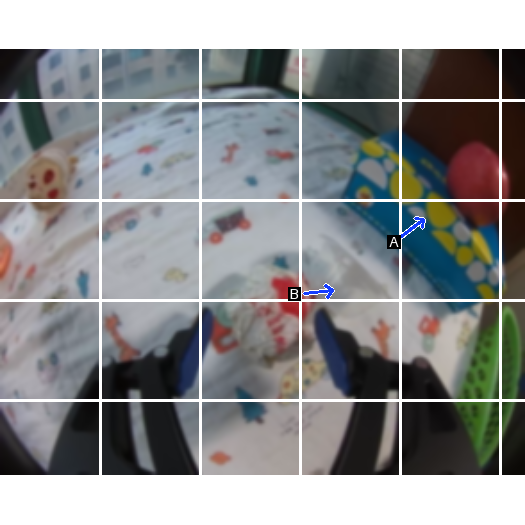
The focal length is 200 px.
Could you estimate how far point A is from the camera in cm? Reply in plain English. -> Close to 14.6 cm.
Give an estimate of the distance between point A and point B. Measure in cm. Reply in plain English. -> I get 12.3 cm.
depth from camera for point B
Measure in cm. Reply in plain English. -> I'd estimate 12.8 cm.
